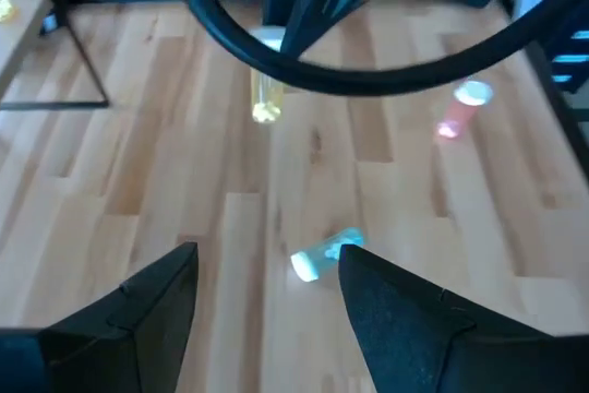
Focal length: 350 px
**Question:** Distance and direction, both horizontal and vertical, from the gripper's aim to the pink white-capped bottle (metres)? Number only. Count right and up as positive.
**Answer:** (0.21, 0.04)

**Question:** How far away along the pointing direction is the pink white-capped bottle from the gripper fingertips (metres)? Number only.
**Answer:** 0.26

